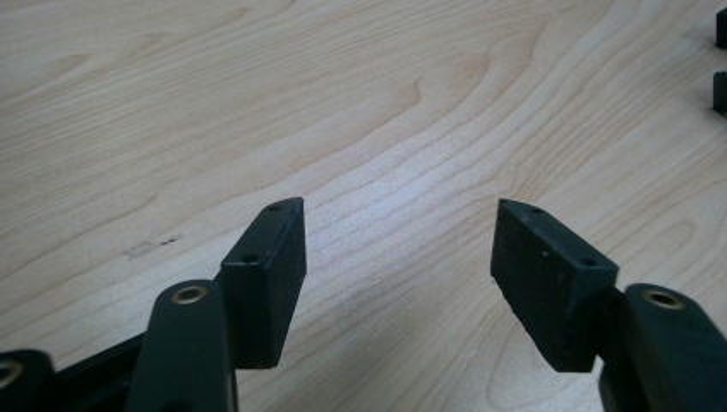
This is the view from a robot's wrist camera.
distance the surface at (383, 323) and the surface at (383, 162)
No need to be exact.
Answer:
I get 7 centimetres.
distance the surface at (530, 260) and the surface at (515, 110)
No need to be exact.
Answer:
I get 12 centimetres.
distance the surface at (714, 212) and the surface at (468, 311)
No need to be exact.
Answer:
I get 13 centimetres.
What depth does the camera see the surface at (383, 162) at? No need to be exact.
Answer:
Its depth is about 16 centimetres.
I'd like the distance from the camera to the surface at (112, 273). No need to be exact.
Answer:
Its depth is about 13 centimetres.
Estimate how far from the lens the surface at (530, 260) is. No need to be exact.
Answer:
The surface at (530, 260) sits about 8 centimetres away.
